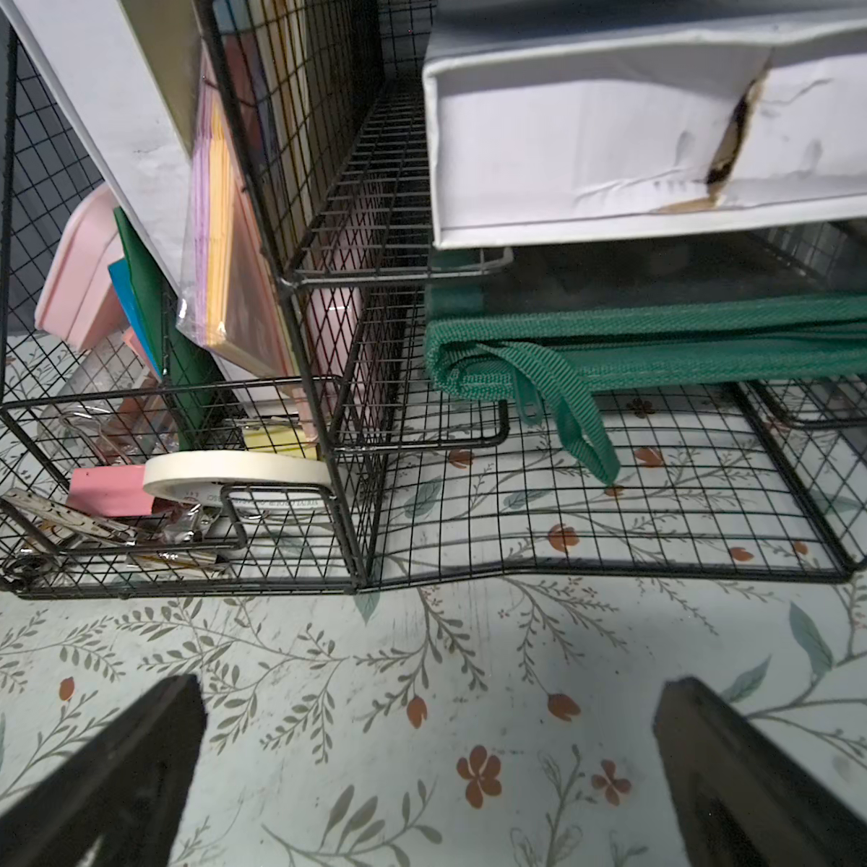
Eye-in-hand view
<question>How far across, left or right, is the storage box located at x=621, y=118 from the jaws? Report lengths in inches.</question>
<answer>Right by 1.8 inches.</answer>
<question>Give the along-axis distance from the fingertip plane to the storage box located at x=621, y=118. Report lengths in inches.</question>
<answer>About 3.2 inches.</answer>
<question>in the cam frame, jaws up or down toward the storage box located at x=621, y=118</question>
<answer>Up.</answer>
